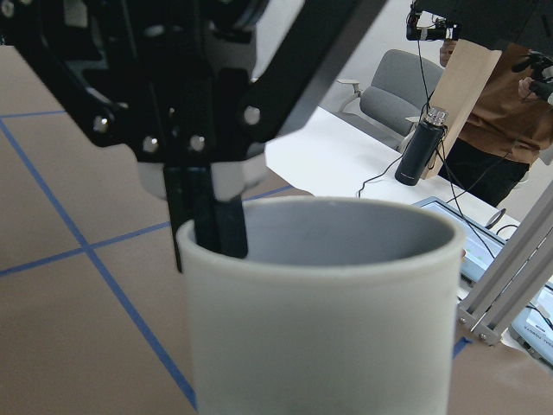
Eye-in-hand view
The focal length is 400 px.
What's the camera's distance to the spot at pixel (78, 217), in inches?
Around 22.6 in
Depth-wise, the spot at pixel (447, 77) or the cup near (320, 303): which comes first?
The cup near (320, 303)
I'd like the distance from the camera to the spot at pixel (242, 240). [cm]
Around 15.0 cm
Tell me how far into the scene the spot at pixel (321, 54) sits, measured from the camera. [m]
Around 0.110 m
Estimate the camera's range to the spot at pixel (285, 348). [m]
Around 0.109 m
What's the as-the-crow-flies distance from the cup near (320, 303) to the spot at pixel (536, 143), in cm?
Around 159.6 cm
